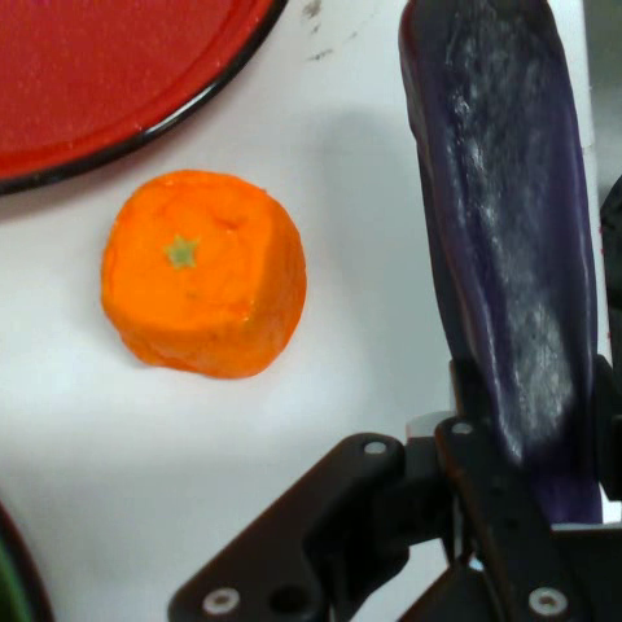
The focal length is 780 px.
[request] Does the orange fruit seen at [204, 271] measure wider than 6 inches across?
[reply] No.
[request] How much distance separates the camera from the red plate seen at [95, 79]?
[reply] 11.1 inches.
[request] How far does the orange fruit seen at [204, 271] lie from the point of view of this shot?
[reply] 8.8 inches.
